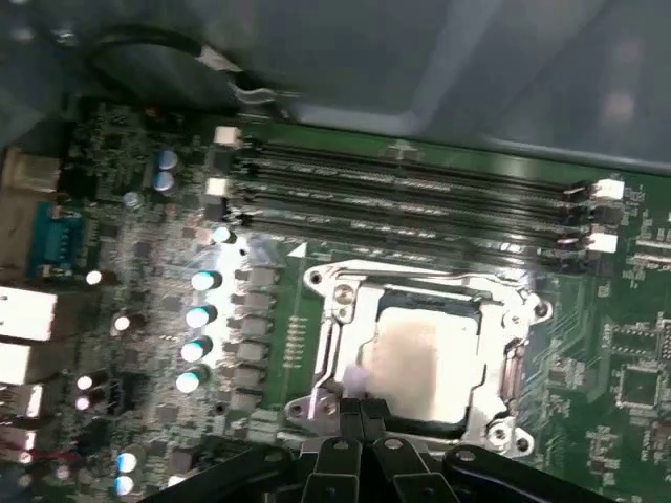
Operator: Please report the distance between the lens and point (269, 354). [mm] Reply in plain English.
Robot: From the viewpoint of this photo, point (269, 354) is 176 mm away.
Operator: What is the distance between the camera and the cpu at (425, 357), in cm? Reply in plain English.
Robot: From where the picture was taken, the cpu at (425, 357) is about 16.7 cm away.
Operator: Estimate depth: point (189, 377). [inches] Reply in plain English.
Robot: Measured from the camera, point (189, 377) is 6.6 in away.
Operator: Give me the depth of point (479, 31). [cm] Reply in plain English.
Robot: Along the camera's viewing axis, point (479, 31) is 10.1 cm out.
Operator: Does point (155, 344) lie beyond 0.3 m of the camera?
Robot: Nope
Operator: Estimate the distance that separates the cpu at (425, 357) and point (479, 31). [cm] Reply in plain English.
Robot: The cpu at (425, 357) and point (479, 31) sit about 11.6 cm from each other.
